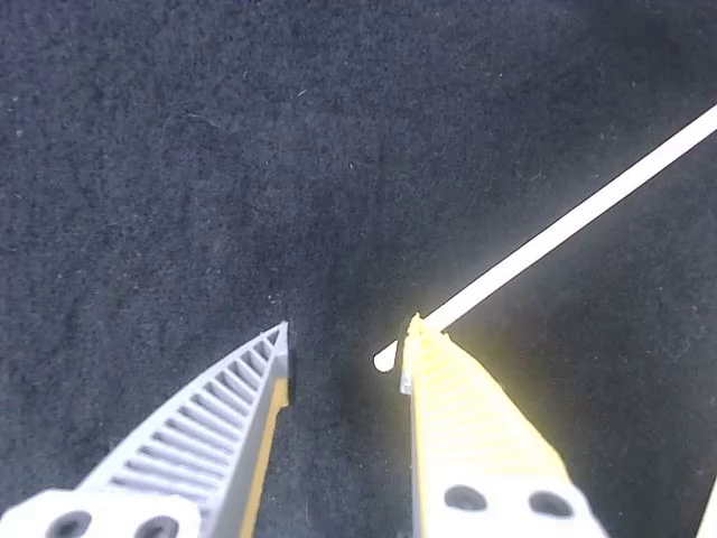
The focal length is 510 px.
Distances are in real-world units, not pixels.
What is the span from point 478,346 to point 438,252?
3.0 centimetres

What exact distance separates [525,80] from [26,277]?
0.158 meters

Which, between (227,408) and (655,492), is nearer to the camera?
(227,408)

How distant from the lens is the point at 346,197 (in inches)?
5.91

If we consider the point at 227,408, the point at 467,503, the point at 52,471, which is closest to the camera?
the point at 467,503

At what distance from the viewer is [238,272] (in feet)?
0.485

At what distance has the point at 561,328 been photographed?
0.150 m

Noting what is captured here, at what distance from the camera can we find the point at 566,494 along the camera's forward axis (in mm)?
72

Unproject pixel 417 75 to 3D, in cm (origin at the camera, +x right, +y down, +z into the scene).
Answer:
(2.1, -5.6, 15.3)

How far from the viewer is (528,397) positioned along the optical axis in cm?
14.9

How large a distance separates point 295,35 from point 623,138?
0.338 ft

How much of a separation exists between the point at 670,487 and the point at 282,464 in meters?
0.113

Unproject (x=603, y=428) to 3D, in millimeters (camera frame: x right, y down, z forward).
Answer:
(75, 48, 149)

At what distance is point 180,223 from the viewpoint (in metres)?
0.148

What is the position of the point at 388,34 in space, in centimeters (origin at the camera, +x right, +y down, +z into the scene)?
(1.3, -6.9, 15.4)

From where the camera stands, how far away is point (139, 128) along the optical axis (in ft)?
0.492

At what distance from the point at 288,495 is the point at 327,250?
0.071 m

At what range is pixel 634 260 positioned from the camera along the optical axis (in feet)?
0.498

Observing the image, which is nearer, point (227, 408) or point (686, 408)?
point (227, 408)

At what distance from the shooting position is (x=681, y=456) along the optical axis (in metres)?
0.148

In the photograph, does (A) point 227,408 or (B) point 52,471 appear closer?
(A) point 227,408

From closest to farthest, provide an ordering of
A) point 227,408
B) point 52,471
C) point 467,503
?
point 467,503 < point 227,408 < point 52,471
